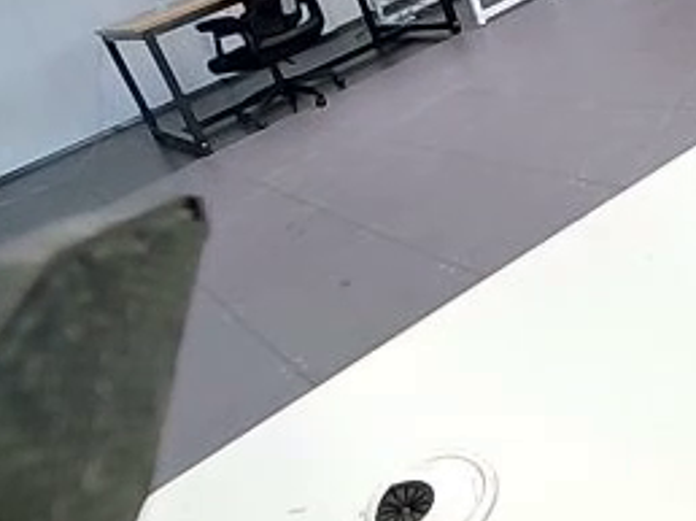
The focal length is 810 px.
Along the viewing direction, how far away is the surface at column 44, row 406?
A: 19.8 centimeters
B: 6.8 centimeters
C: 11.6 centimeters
B
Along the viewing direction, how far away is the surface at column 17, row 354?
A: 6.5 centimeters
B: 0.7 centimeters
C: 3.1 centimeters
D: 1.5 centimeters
A
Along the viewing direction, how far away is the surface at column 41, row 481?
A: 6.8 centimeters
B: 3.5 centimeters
A
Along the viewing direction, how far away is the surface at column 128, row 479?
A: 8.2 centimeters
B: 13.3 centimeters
A
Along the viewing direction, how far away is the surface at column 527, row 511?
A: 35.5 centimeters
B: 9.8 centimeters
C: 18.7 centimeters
A
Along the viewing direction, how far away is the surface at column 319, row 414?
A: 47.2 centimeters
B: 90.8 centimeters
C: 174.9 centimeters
A
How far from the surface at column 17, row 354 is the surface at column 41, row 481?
1.1 centimeters.
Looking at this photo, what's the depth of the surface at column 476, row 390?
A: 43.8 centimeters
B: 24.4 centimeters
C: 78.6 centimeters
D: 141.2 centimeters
A
